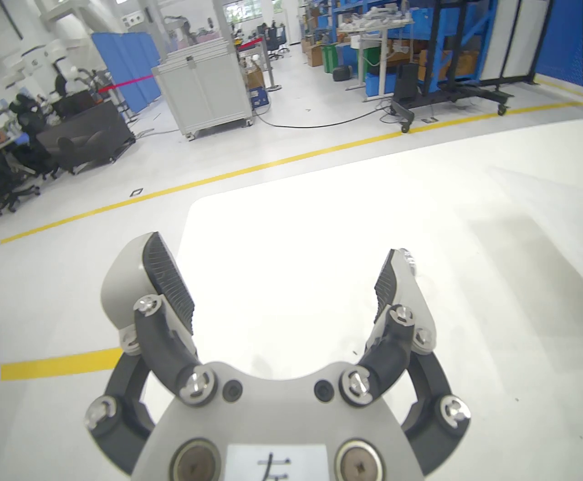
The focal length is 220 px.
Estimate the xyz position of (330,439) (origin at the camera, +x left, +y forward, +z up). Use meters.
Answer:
(-0.011, 0.051, -0.049)

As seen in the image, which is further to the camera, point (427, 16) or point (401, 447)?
point (427, 16)

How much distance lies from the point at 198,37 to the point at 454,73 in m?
2.79

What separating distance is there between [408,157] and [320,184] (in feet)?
0.61

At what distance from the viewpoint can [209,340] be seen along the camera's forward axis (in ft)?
0.84

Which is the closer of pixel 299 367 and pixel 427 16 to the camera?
pixel 299 367

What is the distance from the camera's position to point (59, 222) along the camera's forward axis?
2.07m

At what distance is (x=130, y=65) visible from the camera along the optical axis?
4.50 metres

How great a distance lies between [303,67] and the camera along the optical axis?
4.70 m

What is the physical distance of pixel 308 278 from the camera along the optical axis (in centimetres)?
29.0

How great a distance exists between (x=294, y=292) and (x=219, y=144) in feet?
8.90

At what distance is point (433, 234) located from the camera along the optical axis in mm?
295

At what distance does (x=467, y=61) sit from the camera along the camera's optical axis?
215.3 centimetres

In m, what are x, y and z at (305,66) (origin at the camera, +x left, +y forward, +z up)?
(-0.506, 4.790, 3.961)

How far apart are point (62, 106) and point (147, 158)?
4.303ft

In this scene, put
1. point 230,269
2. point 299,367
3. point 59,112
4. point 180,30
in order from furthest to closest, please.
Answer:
1. point 59,112
2. point 180,30
3. point 230,269
4. point 299,367

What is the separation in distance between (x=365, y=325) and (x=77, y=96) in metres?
4.18

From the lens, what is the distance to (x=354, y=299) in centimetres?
25.8

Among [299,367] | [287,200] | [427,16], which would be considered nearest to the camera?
[299,367]

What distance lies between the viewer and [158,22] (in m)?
2.05

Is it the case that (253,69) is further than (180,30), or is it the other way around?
(253,69)

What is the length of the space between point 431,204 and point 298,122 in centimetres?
262.4

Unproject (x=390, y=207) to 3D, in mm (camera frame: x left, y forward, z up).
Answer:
(-172, 346, 54)
